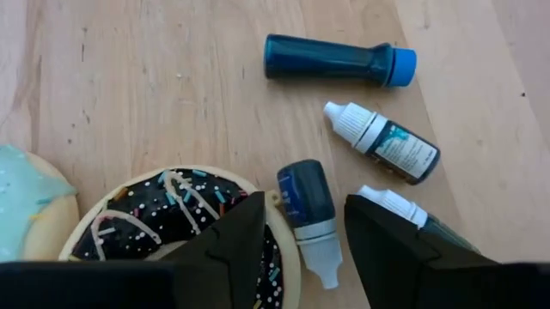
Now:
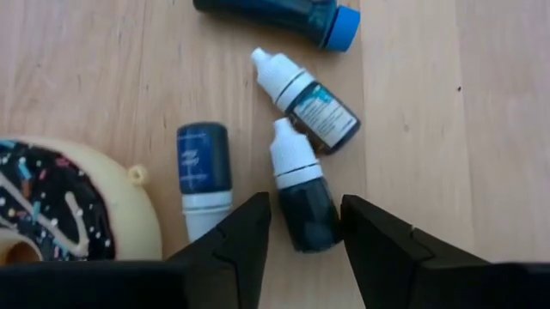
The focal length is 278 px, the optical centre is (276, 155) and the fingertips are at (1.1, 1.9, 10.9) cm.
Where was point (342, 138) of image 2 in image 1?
[427, 169]
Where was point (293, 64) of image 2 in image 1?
[365, 111]
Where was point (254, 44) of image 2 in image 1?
[319, 95]
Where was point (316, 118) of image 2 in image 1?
[398, 156]
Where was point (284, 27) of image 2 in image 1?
[346, 76]
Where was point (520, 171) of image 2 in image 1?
out of view
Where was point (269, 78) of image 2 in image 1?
[345, 128]
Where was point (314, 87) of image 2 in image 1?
[390, 128]
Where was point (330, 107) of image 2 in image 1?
[409, 143]
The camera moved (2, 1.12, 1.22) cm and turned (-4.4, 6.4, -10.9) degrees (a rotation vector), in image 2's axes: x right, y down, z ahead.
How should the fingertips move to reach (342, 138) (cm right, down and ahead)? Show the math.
In image 1: (427, 169)
Lens distortion: small
Corrected for the turn = (427, 169) rotated by (4.4, -6.4, 10.9) degrees = (386, 171)
Shift in x = 386 - 342 = 44 px
Pixels from centre = 386 - 276 = 110 px
Depth = (focal length × move right - pixels from centre × move ahead) / shift = (278 × 2 - 110 × 1.22) / 44 = (556 - 134.2) / 44 = 421.8 / 44 = 9.6 cm
Right of the camera = (x - centre x) × depth / focal length = (342 - 276) × 9.6 / 278 = 2.3 cm
Down from the camera = (y - centre y) × depth / focal length = (138 - 155) × 9.6 / 278 = -0.6 cm
Offset = (right, down, depth) - fingertips = (2.3, -0.6, 9.6) - (1.1, 1.9, 10.9) = (1.2, -2.5, -1.3) cm
Between the fingers? no
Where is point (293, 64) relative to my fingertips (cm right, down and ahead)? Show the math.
In image 1: (365, 111)
Lens distortion: small
Corrected for the turn = (365, 111) rotated by (4.4, -6.4, 10.9) degrees = (341, 105)
Shift in x = 341 - 293 = 48 px
Pixels from centre = 341 - 276 = 65 px
Depth = (focal length × move right - pixels from centre × move ahead) / shift = (278 × 2 - 65 × 1.22) / 48 = (556 - 79.3) / 48 = 476.7 / 48 = 9.9 cm
Right of the camera = (x - centre x) × depth / focal length = (293 - 276) × 9.9 / 278 = 0.6 cm
Down from the camera = (y - centre y) × depth / focal length = (64 - 155) × 9.9 / 278 = -3.2 cm
Offset = (right, down, depth) - fingertips = (0.6, -3.2, 9.9) - (1.1, 1.9, 10.9) = (-0.5, -5.1, -1.0) cm
Between the fingers? no
